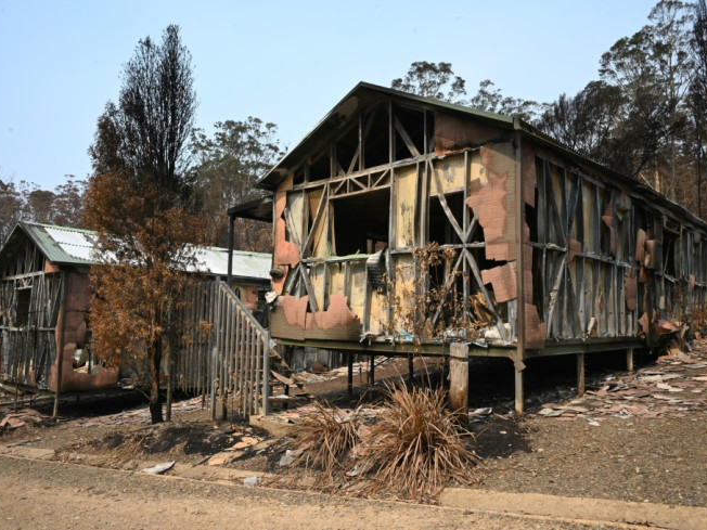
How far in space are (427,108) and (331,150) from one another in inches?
100

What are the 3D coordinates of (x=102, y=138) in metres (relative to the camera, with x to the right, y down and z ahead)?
(-5.15, -2.60, 11.26)

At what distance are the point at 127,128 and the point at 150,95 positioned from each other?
0.96m

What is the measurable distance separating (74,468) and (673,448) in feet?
26.0

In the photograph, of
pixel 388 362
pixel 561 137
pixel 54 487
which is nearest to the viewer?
pixel 54 487

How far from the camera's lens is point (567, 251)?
9781mm

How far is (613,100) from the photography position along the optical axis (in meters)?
28.3

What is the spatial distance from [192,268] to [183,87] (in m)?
4.45

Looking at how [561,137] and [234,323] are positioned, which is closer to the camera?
[234,323]

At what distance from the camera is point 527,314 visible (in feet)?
27.9

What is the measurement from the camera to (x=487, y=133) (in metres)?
9.00

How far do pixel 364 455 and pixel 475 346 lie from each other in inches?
119

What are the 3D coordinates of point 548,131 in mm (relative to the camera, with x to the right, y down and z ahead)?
(9922, -6802, 28159)

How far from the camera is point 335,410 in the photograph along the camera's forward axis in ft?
26.0

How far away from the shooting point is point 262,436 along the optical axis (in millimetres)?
8200

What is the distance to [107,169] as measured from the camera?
1116cm

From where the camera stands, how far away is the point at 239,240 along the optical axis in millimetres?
39622

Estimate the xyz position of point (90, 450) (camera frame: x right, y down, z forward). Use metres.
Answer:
(-4.27, 3.01, 8.90)

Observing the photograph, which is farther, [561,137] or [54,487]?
[561,137]

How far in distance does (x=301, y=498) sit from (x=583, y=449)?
342 cm

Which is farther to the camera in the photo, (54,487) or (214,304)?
(214,304)

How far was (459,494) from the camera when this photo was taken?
5595 millimetres

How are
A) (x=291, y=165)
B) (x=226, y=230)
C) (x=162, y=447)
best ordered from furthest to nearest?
(x=226, y=230) → (x=291, y=165) → (x=162, y=447)
